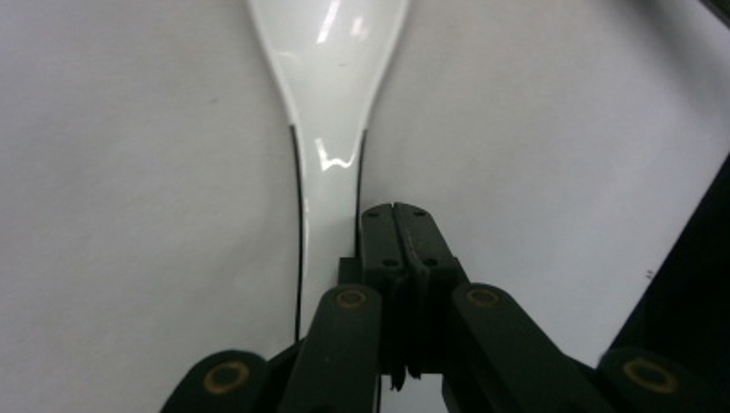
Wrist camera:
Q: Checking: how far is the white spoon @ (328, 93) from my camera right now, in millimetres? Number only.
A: 110
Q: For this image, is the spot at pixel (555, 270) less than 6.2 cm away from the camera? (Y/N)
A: N
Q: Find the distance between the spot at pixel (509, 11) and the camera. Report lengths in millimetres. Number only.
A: 124
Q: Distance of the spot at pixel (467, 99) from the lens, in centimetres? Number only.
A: 12.0
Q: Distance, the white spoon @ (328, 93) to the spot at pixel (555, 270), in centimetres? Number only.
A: 9.1
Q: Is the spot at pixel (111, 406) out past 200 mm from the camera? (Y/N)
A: N
